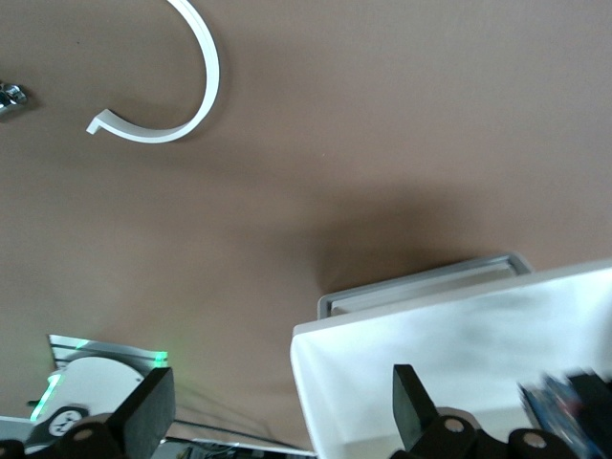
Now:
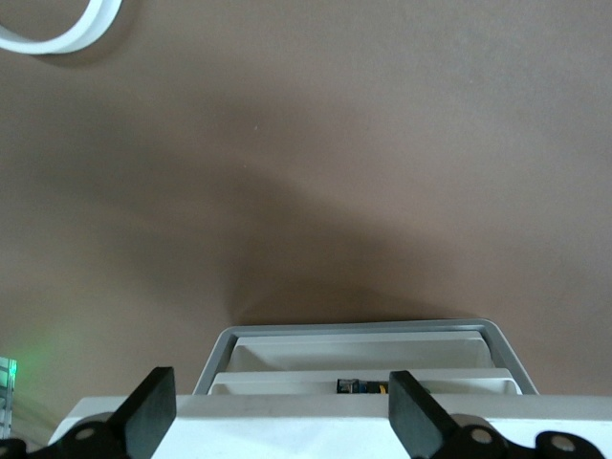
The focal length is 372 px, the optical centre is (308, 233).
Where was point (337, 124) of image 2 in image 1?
[382, 141]
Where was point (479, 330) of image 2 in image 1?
[507, 260]
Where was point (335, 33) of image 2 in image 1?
[372, 81]
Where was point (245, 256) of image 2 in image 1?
[327, 244]
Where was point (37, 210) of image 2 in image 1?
[171, 243]
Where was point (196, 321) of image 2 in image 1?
[296, 297]
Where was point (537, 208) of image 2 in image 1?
[535, 168]
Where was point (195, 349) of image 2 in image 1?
[298, 317]
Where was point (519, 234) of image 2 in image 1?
[525, 188]
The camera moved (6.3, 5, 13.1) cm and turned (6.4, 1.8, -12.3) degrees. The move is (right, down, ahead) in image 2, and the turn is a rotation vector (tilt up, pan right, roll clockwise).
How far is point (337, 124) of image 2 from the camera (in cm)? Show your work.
In image 1: (382, 141)
Lens distortion: small
Corrected for the turn = (382, 141) rotated by (-6.4, -1.8, 12.3) degrees = (382, 200)
Disparity in y = 200 - 124 = 76 px
Pixels from centre = 200 - 233 = -33 px
Depth = (focal length * move down - pixels from centre * move ahead) / disparity = (372 * 5 - (-33) * 13.1) / 76 = (1860 - (-432.3)) / 76 = 2292.3 / 76 = 30.2 cm
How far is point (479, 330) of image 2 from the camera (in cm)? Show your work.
In image 1: (507, 260)
Lens distortion: small
Corrected for the turn = (507, 260) rotated by (-6.4, -1.8, 12.3) degrees = (481, 342)
Disparity in y = 342 - 330 = 12 px
Pixels from centre = 342 - 233 = 109 px
Depth = (focal length * move down - pixels from centre * move ahead) / disparity = (372 * 5 - 109 * 13.1) / 12 = (1860 - 1427.9) / 12 = 432.1 / 12 = 36.0 cm
